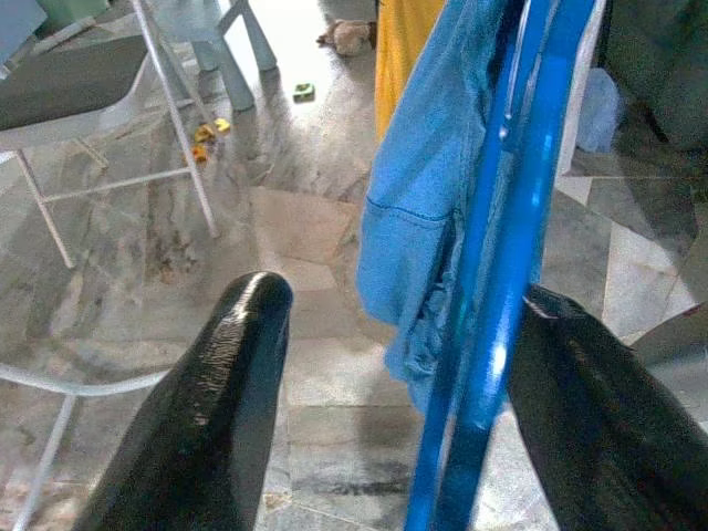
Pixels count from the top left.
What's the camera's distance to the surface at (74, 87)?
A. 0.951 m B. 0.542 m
A
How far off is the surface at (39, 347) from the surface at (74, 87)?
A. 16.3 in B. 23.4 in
B
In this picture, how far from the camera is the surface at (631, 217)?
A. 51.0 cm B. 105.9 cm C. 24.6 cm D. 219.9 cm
B
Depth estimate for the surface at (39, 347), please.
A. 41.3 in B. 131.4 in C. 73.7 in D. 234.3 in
A
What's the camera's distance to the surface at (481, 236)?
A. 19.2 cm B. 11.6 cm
B
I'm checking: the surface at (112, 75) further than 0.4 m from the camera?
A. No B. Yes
B
